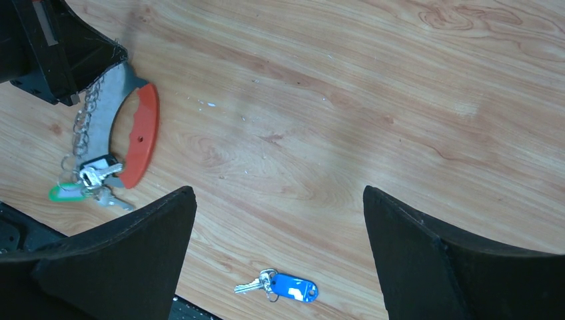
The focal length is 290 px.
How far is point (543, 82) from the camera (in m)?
0.241
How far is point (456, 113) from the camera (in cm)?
25.5
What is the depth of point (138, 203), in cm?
32.0
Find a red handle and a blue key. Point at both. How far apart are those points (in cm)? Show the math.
Red handle: pixel (146, 117), depth ≈ 31.0 cm
Blue key: pixel (291, 287), depth ≈ 28.8 cm
Offset in the image plane ≈ 23.5 cm
Depth offset = 31.0 - 28.8 = 2.2 cm
Distance = √(offset in the image plane² + depth offset²) = √(23.5² + 2.2²) = 23.6 cm
